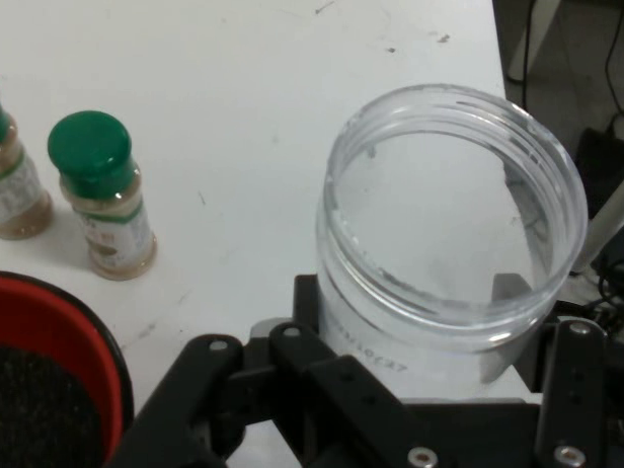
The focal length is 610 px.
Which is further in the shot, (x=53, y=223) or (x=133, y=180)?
(x=53, y=223)

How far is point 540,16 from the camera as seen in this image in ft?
3.789

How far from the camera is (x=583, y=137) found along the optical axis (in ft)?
3.890

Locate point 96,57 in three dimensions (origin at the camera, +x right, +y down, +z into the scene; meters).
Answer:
(-0.158, -0.130, 0.455)

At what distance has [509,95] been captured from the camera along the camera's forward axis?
4.091 ft

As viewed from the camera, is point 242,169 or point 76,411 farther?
point 242,169

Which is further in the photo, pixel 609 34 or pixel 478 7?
pixel 609 34

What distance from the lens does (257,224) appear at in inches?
15.22

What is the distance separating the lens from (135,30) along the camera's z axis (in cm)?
47.4

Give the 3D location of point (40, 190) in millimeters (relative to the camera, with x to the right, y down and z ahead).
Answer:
(-157, -25, 356)

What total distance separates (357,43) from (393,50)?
2.9cm

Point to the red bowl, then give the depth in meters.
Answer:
(58,320), 0.286 meters

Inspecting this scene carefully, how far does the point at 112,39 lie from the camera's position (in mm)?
467

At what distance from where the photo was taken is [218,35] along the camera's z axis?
48.0 cm

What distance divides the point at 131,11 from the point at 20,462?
0.346 metres

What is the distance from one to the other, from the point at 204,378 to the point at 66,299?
0.181 meters

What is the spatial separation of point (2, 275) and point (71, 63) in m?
0.218

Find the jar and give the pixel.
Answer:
(442,225)

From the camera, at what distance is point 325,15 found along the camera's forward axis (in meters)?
0.504
